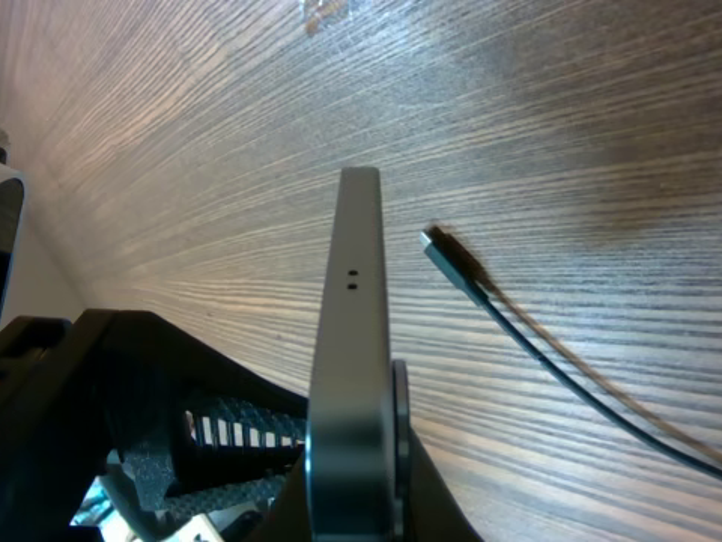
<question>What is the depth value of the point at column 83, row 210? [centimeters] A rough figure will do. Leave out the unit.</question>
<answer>53</answer>
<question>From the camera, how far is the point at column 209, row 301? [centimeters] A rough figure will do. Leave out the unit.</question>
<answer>42</answer>
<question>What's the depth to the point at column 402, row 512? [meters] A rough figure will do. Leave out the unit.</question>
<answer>0.07</answer>
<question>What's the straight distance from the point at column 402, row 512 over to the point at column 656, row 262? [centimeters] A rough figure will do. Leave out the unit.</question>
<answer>13</answer>
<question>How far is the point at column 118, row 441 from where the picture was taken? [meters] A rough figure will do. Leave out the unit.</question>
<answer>0.14</answer>
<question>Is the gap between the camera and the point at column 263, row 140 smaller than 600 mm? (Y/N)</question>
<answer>Y</answer>
